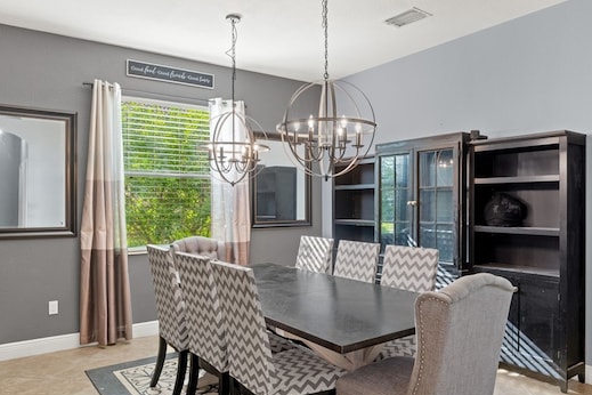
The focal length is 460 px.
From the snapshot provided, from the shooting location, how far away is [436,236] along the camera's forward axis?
396cm

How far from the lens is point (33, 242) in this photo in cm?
409

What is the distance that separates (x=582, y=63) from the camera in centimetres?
340

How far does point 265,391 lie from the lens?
6.87 ft

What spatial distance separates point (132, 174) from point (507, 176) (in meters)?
3.49

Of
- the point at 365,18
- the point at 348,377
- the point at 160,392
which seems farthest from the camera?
the point at 365,18

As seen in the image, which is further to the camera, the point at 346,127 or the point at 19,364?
the point at 19,364

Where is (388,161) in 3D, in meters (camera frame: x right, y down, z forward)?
(0.90, -0.35, 4.52)

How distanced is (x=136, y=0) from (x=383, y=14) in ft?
6.21

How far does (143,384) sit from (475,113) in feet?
11.5

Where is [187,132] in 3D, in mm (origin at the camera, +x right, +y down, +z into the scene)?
(-1150, -683, 4991)

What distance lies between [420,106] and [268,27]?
172 centimetres

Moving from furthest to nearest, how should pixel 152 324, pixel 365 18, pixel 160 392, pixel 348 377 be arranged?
pixel 152 324 > pixel 365 18 > pixel 160 392 > pixel 348 377

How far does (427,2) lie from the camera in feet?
11.5

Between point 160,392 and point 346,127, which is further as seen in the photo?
point 160,392

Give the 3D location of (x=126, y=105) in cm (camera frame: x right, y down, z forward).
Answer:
(-168, -90, 466)

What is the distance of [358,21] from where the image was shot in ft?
12.7

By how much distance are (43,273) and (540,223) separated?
420cm

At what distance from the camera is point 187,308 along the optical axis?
2741 millimetres

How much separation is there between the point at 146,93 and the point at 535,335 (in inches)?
159

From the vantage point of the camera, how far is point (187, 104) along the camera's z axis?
4938 mm

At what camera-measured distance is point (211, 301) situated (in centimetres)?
243

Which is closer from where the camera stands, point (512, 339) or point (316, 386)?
point (316, 386)
